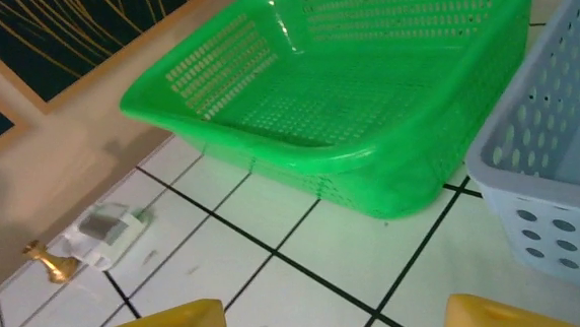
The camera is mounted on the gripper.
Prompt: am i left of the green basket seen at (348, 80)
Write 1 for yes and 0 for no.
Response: 1

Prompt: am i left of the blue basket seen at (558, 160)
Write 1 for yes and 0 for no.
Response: 1

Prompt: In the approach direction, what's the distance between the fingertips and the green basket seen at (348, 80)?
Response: about 35.5 cm

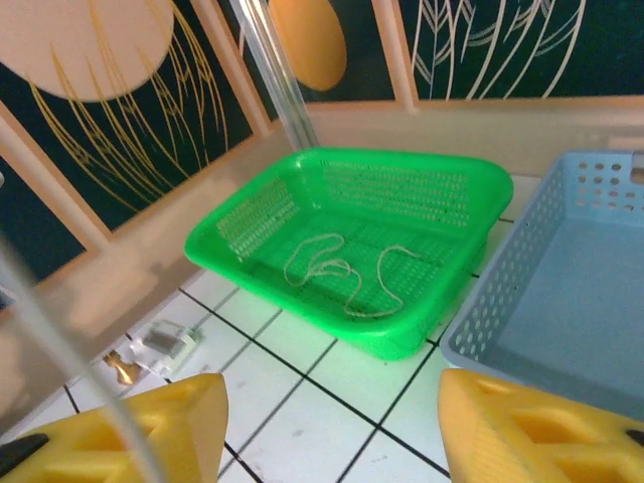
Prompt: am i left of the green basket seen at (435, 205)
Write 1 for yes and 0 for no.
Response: 1

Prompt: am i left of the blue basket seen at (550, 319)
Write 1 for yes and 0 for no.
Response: 1

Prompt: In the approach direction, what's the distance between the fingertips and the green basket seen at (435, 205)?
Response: about 40.3 cm

